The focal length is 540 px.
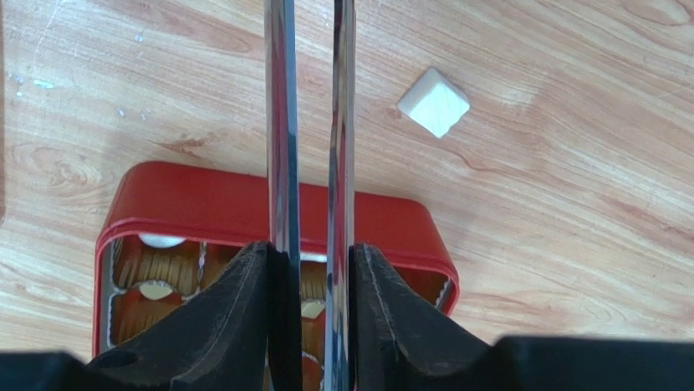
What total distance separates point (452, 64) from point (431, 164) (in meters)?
0.059

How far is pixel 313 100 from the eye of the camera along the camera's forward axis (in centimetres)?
27.8

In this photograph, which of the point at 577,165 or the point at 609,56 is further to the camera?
the point at 577,165

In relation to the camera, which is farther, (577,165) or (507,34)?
(577,165)

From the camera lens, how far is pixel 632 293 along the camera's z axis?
393 millimetres

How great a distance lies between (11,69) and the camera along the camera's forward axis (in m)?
0.246

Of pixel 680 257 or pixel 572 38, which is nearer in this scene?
pixel 572 38

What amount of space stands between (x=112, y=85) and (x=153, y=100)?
0.021m

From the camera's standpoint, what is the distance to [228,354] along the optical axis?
79 mm

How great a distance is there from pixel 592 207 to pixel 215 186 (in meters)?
0.230

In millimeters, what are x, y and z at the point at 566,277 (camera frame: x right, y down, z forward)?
(147, 55, 375)

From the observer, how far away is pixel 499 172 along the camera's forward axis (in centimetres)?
31.9

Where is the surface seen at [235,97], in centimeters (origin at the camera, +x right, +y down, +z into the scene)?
(-5.7, -5.0, 27.1)

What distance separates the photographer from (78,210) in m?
0.293

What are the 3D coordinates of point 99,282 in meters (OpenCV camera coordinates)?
(-0.119, 0.042, 0.251)

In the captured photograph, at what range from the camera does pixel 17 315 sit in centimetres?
32.7

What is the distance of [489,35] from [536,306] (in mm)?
203

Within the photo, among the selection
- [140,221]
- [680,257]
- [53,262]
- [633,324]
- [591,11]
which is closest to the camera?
[140,221]

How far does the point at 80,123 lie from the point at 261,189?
0.323ft

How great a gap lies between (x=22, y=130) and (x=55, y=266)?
0.091 meters

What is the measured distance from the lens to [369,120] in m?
0.289

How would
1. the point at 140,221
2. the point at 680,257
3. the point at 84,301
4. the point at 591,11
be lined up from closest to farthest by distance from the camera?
the point at 140,221 < the point at 591,11 < the point at 84,301 < the point at 680,257

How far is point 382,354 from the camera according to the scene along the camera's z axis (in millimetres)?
73
